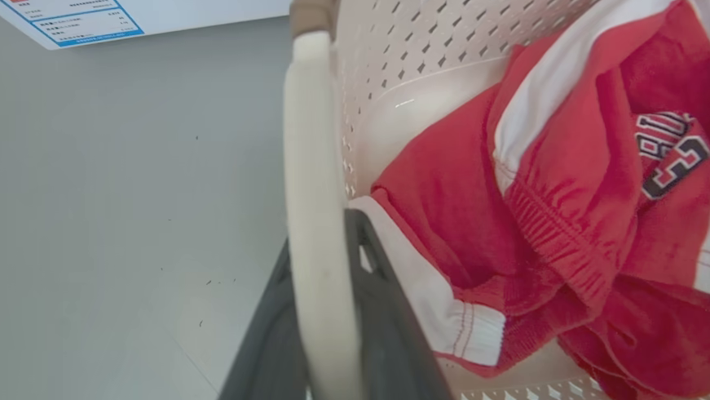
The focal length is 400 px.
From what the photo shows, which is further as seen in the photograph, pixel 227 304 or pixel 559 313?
pixel 227 304

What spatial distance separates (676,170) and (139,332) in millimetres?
288

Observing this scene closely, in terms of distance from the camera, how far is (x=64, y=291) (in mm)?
226

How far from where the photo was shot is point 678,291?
0.565ft

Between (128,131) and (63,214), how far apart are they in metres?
0.062

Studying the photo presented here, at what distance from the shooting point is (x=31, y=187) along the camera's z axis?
22.5 centimetres

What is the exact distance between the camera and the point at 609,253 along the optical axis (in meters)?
0.159

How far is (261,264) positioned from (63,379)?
0.132 meters

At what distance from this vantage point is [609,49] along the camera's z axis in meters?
0.167

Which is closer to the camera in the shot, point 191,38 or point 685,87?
point 685,87

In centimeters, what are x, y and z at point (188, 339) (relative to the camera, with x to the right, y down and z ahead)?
(-9.9, 8.3, 23.5)

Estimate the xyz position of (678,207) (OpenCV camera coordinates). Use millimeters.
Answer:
(138, 3, 172)

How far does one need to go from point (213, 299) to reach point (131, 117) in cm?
12.0

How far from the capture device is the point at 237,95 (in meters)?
0.240

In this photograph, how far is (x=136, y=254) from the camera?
23.3cm

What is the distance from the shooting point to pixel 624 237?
0.535 feet

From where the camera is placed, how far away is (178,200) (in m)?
0.236

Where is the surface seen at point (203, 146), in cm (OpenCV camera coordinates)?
(-9.2, -3.2, 23.8)

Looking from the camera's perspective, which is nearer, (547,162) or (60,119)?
(547,162)

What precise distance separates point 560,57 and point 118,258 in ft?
0.831

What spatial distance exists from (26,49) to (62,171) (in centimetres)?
7.7
